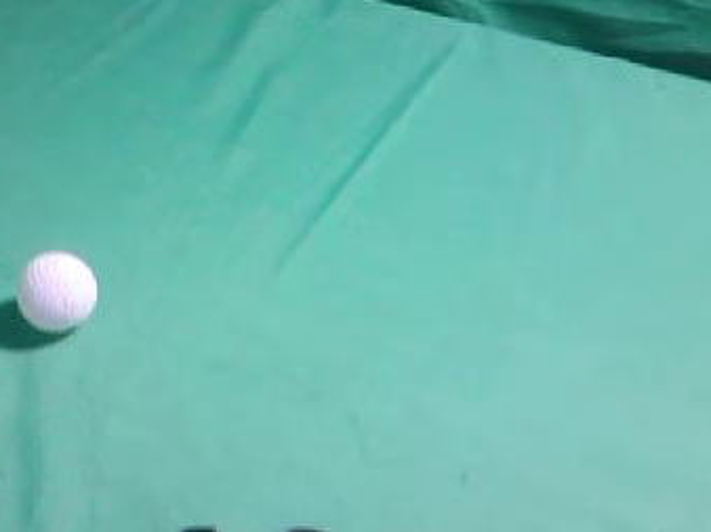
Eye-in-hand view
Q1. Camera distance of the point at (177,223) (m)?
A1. Looks like 0.59 metres.

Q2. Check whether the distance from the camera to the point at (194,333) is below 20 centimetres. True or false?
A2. False.

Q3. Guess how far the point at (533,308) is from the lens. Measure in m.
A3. Approximately 0.55 metres.

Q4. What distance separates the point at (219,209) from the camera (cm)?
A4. The depth is 60 centimetres.

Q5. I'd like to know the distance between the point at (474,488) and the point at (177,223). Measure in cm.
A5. It comes to 23 centimetres.

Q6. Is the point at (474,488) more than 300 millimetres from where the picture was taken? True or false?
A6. True.

